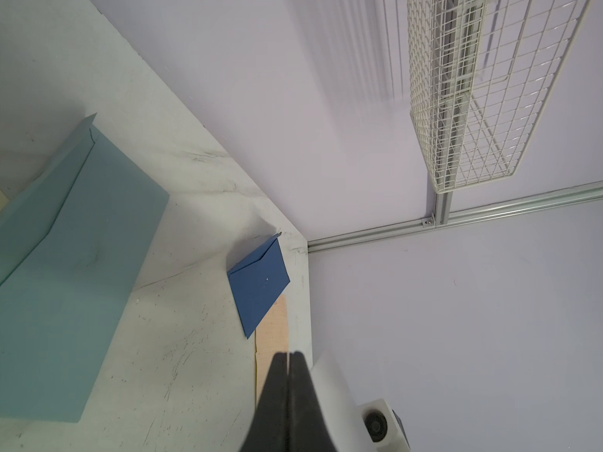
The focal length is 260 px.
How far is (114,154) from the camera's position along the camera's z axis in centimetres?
26.3

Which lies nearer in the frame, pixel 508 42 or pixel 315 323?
pixel 508 42

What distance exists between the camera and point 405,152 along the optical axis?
1.774 ft

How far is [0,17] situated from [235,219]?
1.072ft

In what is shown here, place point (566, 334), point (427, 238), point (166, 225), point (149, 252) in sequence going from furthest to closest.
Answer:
point (427, 238) → point (566, 334) → point (166, 225) → point (149, 252)

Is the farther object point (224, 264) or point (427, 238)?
point (427, 238)

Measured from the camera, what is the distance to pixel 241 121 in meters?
0.445

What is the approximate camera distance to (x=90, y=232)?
0.742 feet

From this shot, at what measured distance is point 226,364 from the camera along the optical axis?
0.373 m

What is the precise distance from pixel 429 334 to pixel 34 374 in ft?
2.388

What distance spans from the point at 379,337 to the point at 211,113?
64.6 centimetres

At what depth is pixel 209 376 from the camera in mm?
339

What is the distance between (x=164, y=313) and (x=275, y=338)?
279 mm

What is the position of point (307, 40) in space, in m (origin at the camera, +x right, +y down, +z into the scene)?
(0.007, -0.233, 0.344)

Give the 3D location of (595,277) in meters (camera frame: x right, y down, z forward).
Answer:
(0.649, 0.107, 0.605)

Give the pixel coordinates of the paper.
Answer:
[329, 393]

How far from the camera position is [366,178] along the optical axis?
23.72 inches

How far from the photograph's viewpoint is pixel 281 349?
1.764 feet
